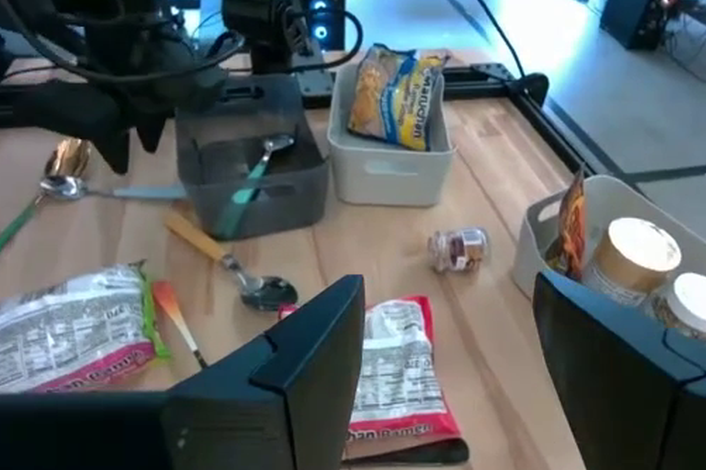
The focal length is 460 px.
If the white-lidded jar at column 636, row 258 drifted to the left in the image and the red ramen packet at column 405, row 429 didn't move, would the two get closer horizontally? Answer in JSON.
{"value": "yes"}
If this photo were rotated 90 degrees counterclockwise, would the red ramen packet at column 405, row 429 end up below or above the white-lidded jar at column 636, row 258? Answer in JSON.
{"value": "below"}
Suppose a haze effect is added that grows stronger toward the top of the picture; which of the white-lidded jar at column 636, row 258 or the red ramen packet at column 405, row 429 looks hazier? Answer in JSON.
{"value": "the white-lidded jar"}
